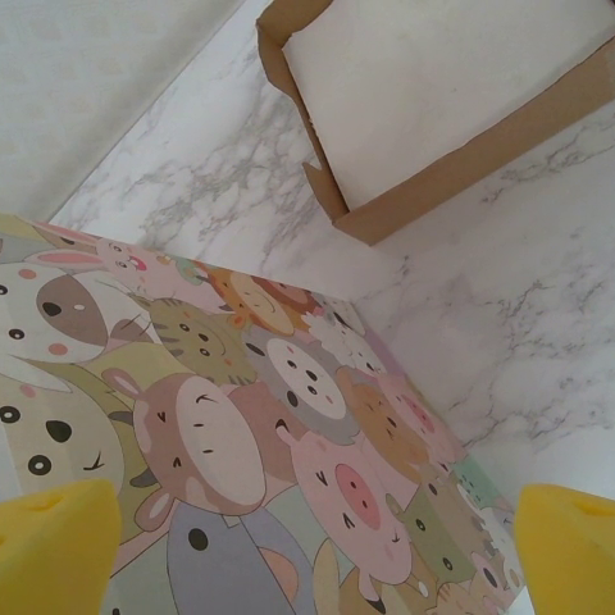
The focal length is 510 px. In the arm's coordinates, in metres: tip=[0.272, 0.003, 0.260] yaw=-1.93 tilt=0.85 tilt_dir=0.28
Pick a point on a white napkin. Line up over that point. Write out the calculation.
White napkin: pixel (404, 80)
Spot straight below the gripper: (557, 450)
Offset right in the image: about -0.073 m
Offset up in the image: about 0.260 m
Image right, in the arm's axes = (cos(yaw), sin(yaw)) = (cos(-1.93), sin(-1.93)) = (-0.352, -0.936)
Image up, in the arm's axes = (-sin(yaw), cos(yaw)) = (0.936, -0.352)
Move = offset right * image right + offset up * image up = -0.073 * (-0.352, -0.936) + 0.260 * (0.936, -0.352) = (0.269, -0.023) m
Target = tip + move = (0.272, 0.003) + (0.269, -0.023) = (0.541, -0.020) m
Distance to move = sqrt(0.269^2 + (-0.023)^2) = 0.270 m
Lined up to begin with (within 0.02 m)? 0.270 >= 0.02, so no
